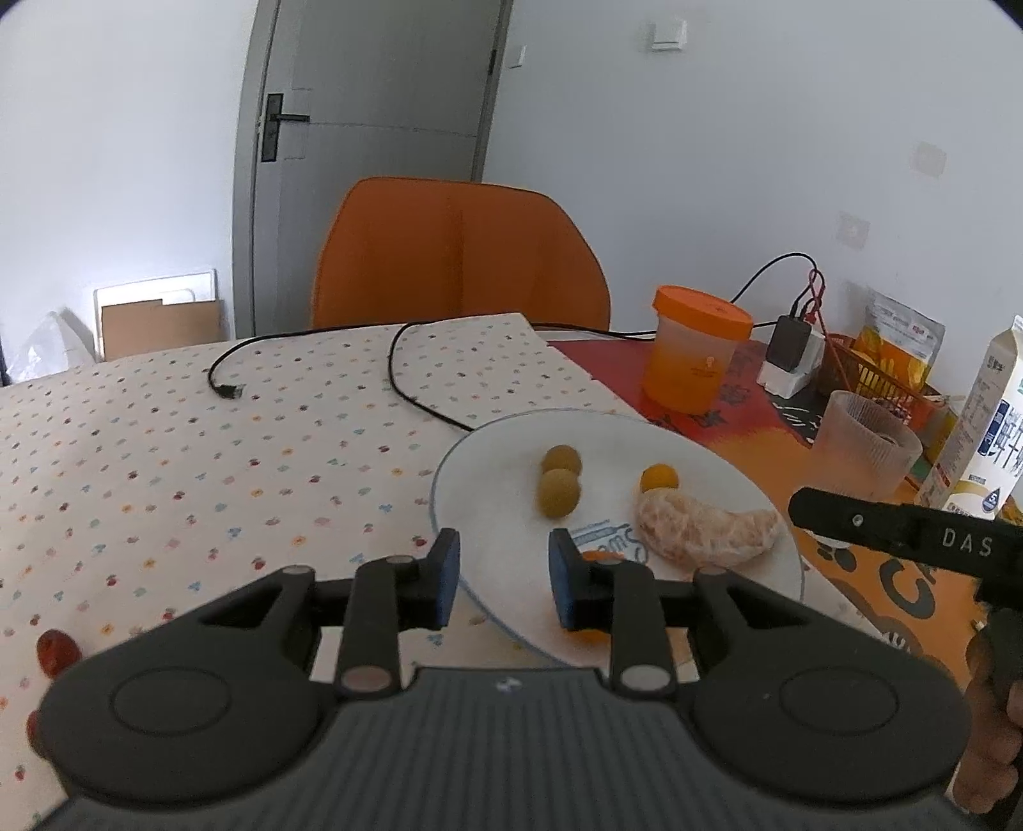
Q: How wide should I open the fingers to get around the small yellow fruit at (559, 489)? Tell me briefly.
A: I'd put it at 2.4 cm.
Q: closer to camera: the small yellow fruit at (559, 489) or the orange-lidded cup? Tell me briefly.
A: Should be the small yellow fruit.
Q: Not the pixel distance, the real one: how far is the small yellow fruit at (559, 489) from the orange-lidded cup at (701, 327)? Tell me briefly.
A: Somewhere around 23.0 cm.
